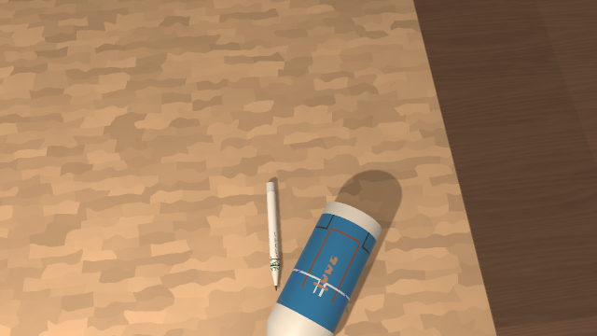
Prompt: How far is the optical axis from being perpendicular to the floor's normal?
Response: 69 deg

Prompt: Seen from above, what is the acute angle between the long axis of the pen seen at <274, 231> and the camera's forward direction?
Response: 6 deg

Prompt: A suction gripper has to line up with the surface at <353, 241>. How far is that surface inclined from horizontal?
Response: 17 deg

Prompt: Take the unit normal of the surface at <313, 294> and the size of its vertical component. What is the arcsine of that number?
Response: 86 deg

